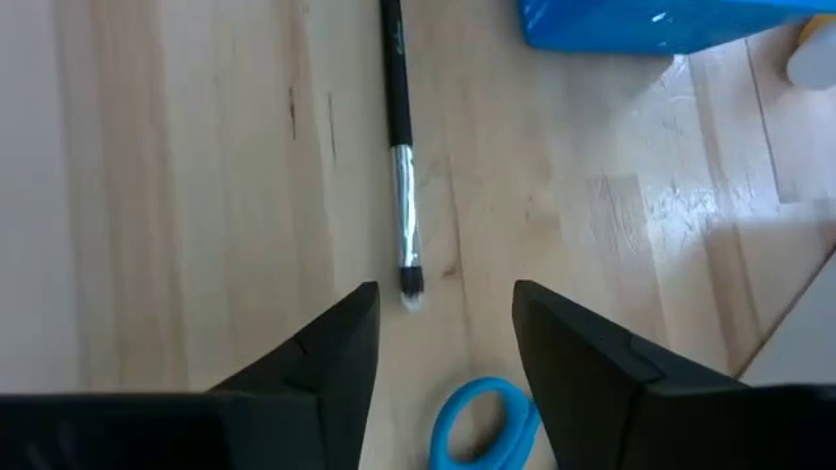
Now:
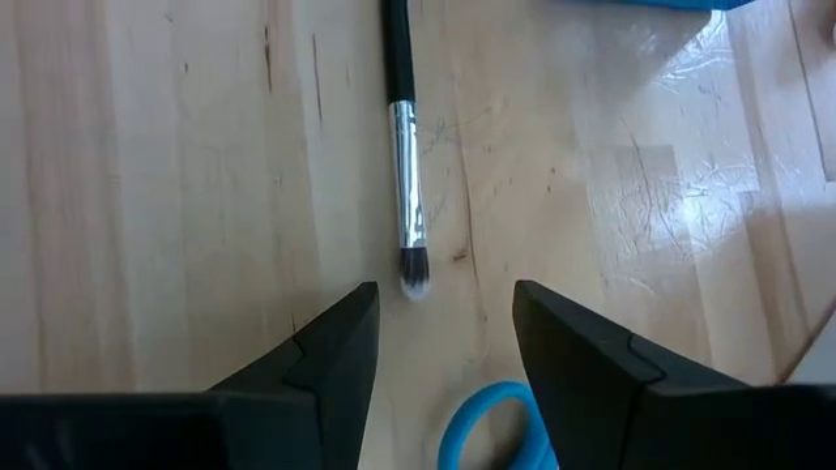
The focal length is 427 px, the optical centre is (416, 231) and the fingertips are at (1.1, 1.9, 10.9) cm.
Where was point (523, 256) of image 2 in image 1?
[503, 272]
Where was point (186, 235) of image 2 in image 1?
[226, 256]
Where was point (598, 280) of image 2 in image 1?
[570, 290]
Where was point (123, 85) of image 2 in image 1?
[177, 135]
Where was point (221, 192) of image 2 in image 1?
[256, 220]
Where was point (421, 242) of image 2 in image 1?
[417, 261]
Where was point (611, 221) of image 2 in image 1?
[582, 241]
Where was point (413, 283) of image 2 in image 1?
[410, 296]
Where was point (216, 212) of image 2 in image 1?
[250, 236]
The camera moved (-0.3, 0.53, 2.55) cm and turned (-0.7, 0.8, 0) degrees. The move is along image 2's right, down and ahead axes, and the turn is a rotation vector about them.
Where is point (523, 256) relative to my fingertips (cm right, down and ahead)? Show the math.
Same point in image 1: (503, 272)
Lens distortion: small
With the camera's turn undone = (503, 272) rotated by (0.7, -0.8, 0) degrees = (497, 267)
Shift in x = 497 - 523 = -26 px
Pixels from centre = 497 - 416 = 81 px
Depth = (focal length · move right - pixels from centre · move ahead) / shift = (427 · (-0.3) - 81 · 2.55) / (-26) = (-128.1 - 206.55) / (-26) = -334.65 / (-26) = 12.9 cm
Right of the camera = (x - centre x) · depth / focal length = (523 - 416) · 12.9 / 427 = 3.2 cm
Down from the camera = (y - centre y) · depth / focal length = (256 - 231) · 12.9 / 427 = 0.8 cm
From the fingertips = (right, down, depth) - fingertips = (3.2, 0.8, 12.9) - (1.1, 1.9, 10.9) = (2.1, -1.1, 2.0) cm
Between the fingers? no
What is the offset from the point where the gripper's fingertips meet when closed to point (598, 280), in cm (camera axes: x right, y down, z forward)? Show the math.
Same point in image 1: (570, 290)
Lens distortion: small
With the camera's turn undone = (570, 290) rotated by (0.7, -0.8, 0) degrees = (563, 284)
Shift in x = 563 - 598 = -35 px
Pixels from centre = 563 - 416 = 147 px
Depth = (focal length · move right - pixels from centre · move ahead) / shift = (427 · (-0.3) - 147 · 2.55) / (-35) = (-128.1 - 374.85) / (-35) = -502.95 / (-35) = 14.4 cm
Right of the camera = (x - centre x) · depth / focal length = (598 - 416) · 14.4 / 427 = 6.1 cm
Down from the camera = (y - centre y) · depth / focal length = (280 - 231) · 14.4 / 427 = 1.7 cm
From the fingertips = (right, down, depth) - fingertips = (6.1, 1.7, 14.4) - (1.1, 1.9, 10.9) = (5.0, -0.2, 3.5) cm
Between the fingers? no
